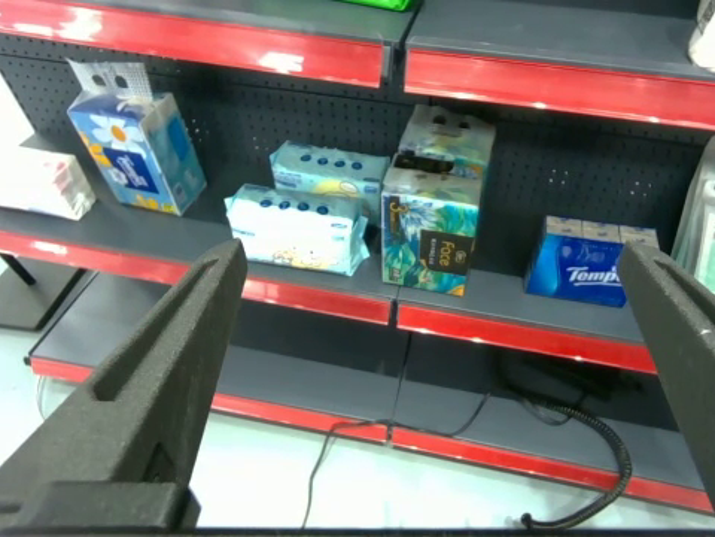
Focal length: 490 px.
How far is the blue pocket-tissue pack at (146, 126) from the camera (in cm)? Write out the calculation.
Real size ≈ 15.8 cm
Opposite edges: (92, 157), (178, 109)
Size in the image = √((178 - 92)² + (157 - 109)²) = 98 px
Depth = focal length · real size / size in the image = 490 · 15.8 / 98 = 79.0 cm
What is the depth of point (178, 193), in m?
0.82
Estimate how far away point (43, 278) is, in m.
1.27
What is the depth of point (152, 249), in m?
0.79
